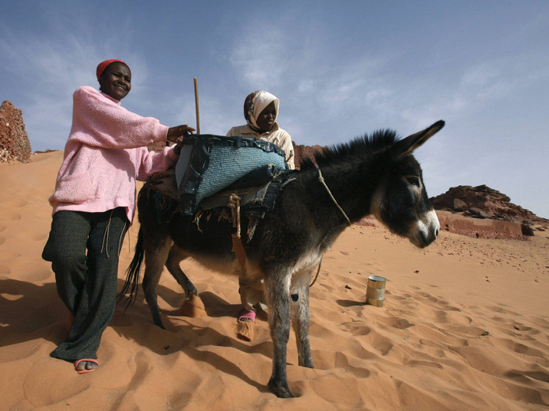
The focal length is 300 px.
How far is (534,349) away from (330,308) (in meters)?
2.23

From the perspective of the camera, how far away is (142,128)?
6.95ft

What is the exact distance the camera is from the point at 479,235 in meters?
19.3

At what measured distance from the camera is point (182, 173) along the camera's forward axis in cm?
246

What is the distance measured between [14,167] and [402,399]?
462 inches

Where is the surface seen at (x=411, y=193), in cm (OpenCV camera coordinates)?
(101, -9, 227)

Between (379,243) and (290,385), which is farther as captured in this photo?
(379,243)

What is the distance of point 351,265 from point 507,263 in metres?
8.04

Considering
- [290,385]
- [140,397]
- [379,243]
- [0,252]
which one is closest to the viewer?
[140,397]

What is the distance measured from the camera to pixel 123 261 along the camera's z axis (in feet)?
15.2

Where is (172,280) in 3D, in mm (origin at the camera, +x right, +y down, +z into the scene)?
(-1532, 1121, 4446)

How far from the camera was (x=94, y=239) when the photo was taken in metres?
2.20

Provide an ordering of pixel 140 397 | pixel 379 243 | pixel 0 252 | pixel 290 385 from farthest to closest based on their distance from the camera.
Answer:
1. pixel 379 243
2. pixel 0 252
3. pixel 290 385
4. pixel 140 397

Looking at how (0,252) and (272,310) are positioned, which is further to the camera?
(0,252)

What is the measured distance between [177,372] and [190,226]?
1131mm

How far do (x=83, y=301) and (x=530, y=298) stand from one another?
356 inches

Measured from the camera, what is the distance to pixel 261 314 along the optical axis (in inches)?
145

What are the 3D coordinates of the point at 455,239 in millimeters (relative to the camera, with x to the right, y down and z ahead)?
(9567, 1791, 16474)

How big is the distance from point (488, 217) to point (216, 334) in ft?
84.3

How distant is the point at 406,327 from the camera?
3.85 metres

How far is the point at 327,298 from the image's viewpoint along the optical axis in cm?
471

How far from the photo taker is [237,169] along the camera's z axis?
2339 mm
